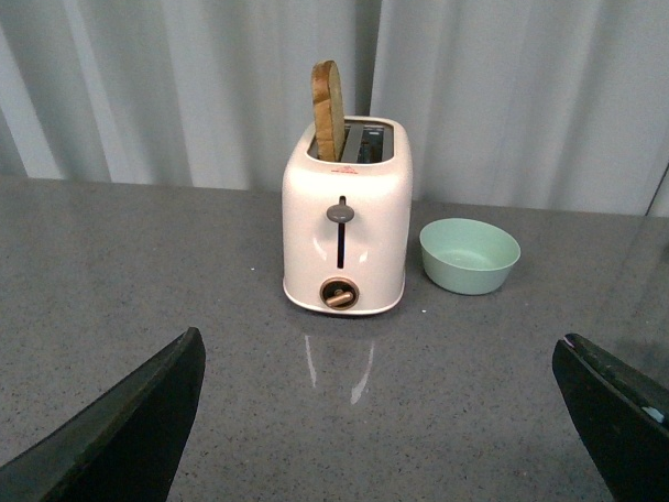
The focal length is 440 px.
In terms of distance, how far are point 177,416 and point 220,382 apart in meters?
0.332

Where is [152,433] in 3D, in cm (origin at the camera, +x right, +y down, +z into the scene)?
(-3.3, 3.3, 7.8)

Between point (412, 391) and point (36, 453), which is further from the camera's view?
point (412, 391)

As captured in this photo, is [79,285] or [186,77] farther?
[186,77]

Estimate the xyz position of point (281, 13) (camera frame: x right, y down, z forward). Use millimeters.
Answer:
(-73, -326, 602)

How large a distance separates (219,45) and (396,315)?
46.1cm

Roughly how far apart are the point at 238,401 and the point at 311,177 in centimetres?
20.8

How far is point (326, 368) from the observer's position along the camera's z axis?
418 mm

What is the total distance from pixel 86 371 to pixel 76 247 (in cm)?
25.8

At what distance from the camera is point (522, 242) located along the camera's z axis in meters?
0.635

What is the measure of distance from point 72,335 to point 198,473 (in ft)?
0.745

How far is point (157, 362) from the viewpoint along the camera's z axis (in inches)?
3.34

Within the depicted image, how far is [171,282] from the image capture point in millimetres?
533

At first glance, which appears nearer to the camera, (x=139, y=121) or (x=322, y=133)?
(x=322, y=133)

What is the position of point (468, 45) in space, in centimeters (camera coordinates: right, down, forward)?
(18.6, -28.5, 60.7)

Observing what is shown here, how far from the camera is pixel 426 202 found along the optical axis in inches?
29.71

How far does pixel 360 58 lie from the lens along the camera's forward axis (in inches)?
24.79

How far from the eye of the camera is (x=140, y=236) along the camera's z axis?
63.1cm

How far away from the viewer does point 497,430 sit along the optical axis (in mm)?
359

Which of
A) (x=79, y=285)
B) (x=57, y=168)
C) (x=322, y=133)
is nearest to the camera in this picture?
(x=322, y=133)

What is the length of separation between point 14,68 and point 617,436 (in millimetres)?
873

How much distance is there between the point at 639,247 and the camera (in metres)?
0.631

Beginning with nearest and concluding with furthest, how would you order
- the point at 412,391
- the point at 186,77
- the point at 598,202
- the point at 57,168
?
the point at 412,391
the point at 186,77
the point at 598,202
the point at 57,168
